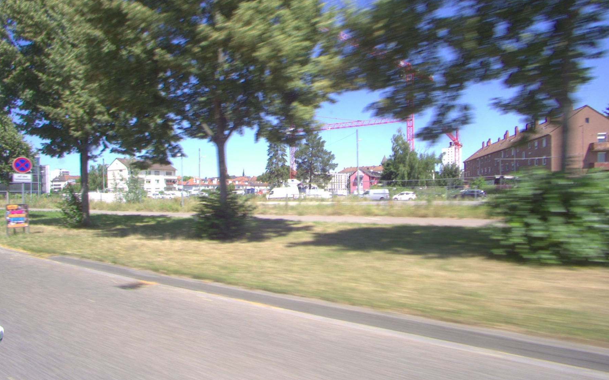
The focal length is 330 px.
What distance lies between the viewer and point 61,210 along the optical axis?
17.3 metres

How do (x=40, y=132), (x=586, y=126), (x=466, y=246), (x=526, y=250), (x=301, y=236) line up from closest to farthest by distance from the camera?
(x=526, y=250), (x=466, y=246), (x=301, y=236), (x=40, y=132), (x=586, y=126)

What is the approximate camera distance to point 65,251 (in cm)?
858

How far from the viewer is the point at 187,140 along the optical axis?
1301cm

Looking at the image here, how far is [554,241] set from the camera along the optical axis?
683cm

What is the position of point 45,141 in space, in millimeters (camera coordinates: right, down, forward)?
(-15077, -2712, 19284)

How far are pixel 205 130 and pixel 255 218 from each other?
319 inches

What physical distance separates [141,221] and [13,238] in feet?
25.0

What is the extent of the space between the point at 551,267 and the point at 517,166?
2107 mm

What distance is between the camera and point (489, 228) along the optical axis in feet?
21.5

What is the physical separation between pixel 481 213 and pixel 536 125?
70.9 metres

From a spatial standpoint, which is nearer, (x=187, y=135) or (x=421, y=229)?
(x=421, y=229)

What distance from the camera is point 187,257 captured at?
298 inches

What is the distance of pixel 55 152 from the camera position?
19.5 metres

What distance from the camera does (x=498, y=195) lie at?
6.86 metres

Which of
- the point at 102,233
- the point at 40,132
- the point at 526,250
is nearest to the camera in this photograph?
the point at 526,250

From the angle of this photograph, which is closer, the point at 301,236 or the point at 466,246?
the point at 466,246

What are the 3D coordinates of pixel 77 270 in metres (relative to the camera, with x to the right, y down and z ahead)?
(-5.00, 1.72, 7.25)

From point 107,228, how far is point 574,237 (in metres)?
17.9

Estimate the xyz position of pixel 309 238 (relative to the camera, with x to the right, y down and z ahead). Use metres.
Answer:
(0.18, 1.60, 11.44)

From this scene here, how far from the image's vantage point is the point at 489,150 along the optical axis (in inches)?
383

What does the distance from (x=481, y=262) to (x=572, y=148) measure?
191 feet

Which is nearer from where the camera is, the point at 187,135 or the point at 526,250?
the point at 526,250
